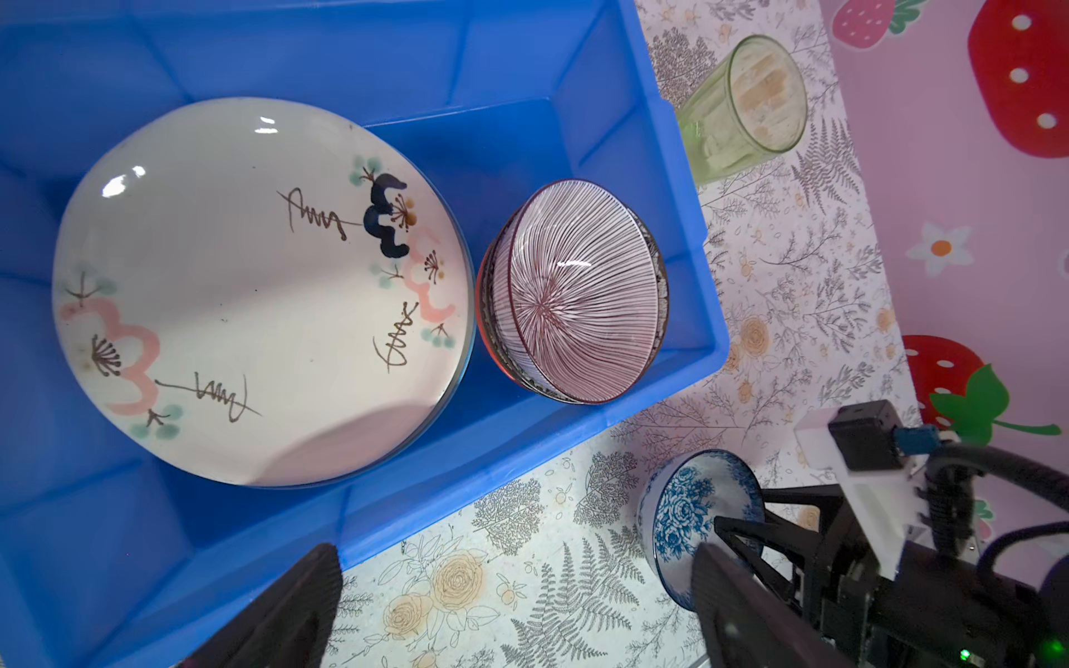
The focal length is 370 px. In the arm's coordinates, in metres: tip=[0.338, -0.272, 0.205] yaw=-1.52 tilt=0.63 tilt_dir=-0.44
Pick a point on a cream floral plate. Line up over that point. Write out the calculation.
Cream floral plate: at (261, 298)
Where the gripper would land: (447, 471)
Error right in the picture: about -0.100 m
Error up in the picture: about 0.089 m
Picture right, in the arm's axes = (cos(yaw), sin(yaw)) = (cos(-1.52), sin(-1.52)) = (0.051, -0.999)
Picture up, in the arm's axes = (-sin(yaw), cos(yaw)) = (0.999, 0.051)
Move = error right * picture right + error up * picture up = -0.100 * (0.051, -0.999) + 0.089 * (0.999, 0.051) = (0.084, 0.104) m
Goal = tip + move = (0.338, -0.272) + (0.084, 0.104) = (0.422, -0.168) m
Distance to move = sqrt(0.084^2 + 0.104^2) = 0.134 m
Lined up before the move (within 0.02 m)? 0.134 >= 0.02, so no
